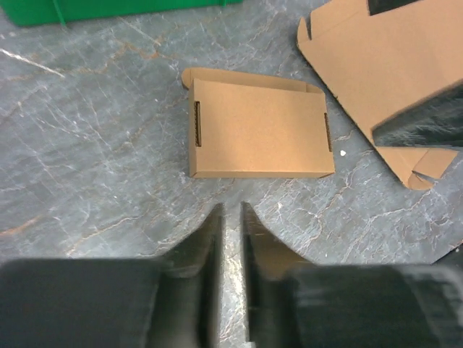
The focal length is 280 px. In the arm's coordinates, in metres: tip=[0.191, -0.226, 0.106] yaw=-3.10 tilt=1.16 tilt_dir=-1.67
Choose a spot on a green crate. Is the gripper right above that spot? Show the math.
Green crate: at (24, 12)
Where the gripper would land: (197, 227)
Gap right in the picture ~ -0.143 m
Gap up in the picture ~ 0.157 m
Picture right, in the arm's axes = (cos(yaw), sin(yaw)) = (cos(-3.10), sin(-3.10)) = (-0.999, -0.042)
Picture up, in the arm's axes = (-sin(yaw), cos(yaw)) = (0.042, -0.999)
Move = gap right * picture right + gap up * picture up = -0.143 * (-0.999, -0.042) + 0.157 * (0.042, -0.999) = (0.149, -0.151) m
New position = tip + move = (0.191, -0.226) + (0.149, -0.151) = (0.340, -0.377) m
Length of the move = sqrt(0.149**2 + (-0.151)**2) = 0.212 m
Lined up (within 0.02 m)? 0.212 >= 0.02, so no
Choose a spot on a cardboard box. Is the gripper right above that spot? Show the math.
Cardboard box: at (259, 126)
Where the gripper would land: (197, 227)
Gap right in the picture ~ 0.047 m
Gap up in the picture ~ 0.085 m
Picture right, in the arm's axes = (cos(yaw), sin(yaw)) = (cos(-3.10), sin(-3.10)) = (-0.999, -0.042)
Picture up, in the arm's axes = (-sin(yaw), cos(yaw)) = (0.042, -0.999)
Move = gap right * picture right + gap up * picture up = 0.047 * (-0.999, -0.042) + 0.085 * (0.042, -0.999) = (-0.043, -0.087) m
New position = tip + move = (0.191, -0.226) + (-0.043, -0.087) = (0.148, -0.313) m
Length of the move = sqrt((-0.043)**2 + (-0.087)**2) = 0.097 m
Lined up (within 0.02 m)? 0.097 >= 0.02, so no
